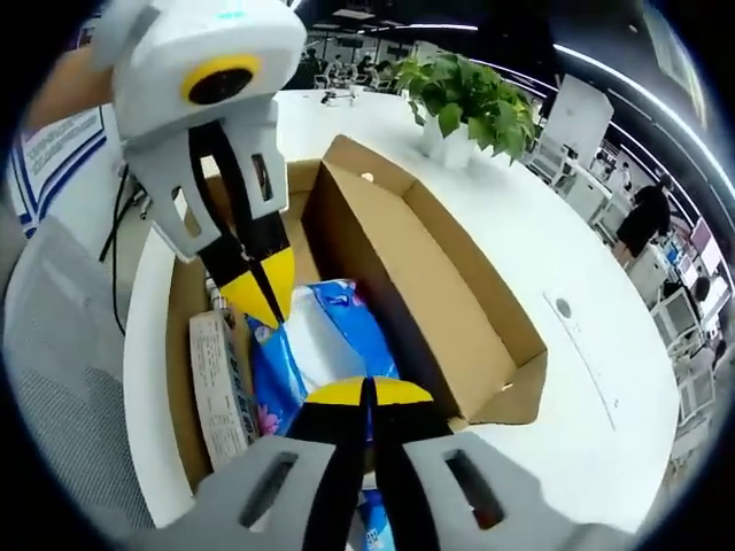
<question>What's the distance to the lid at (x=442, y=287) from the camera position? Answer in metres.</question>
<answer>~0.217 m</answer>
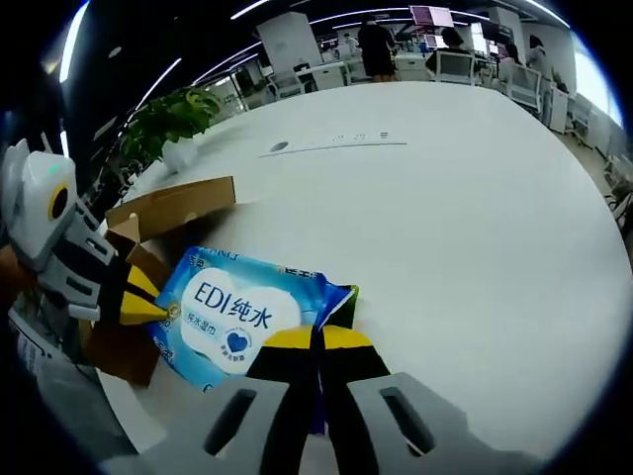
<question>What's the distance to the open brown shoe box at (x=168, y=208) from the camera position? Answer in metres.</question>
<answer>~0.179 m</answer>
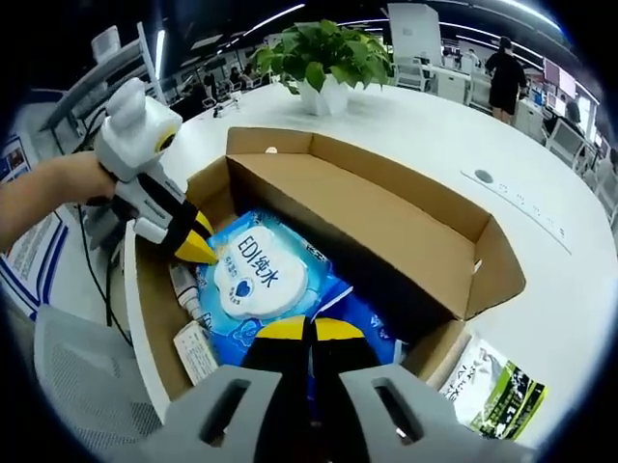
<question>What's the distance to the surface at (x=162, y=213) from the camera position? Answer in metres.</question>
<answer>~0.153 m</answer>
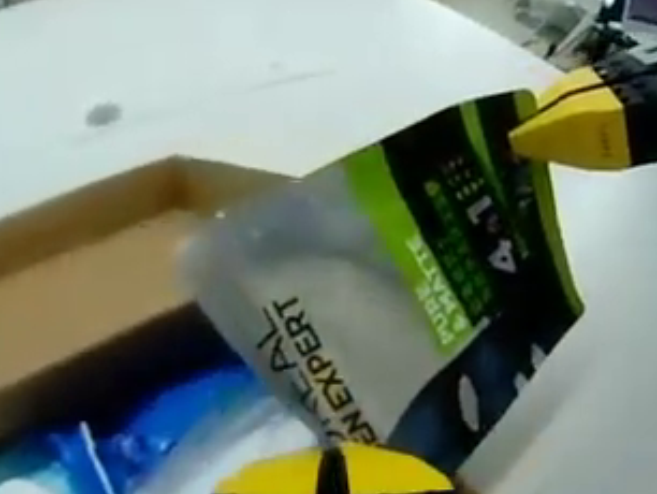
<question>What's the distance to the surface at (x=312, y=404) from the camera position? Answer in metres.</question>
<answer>~0.125 m</answer>
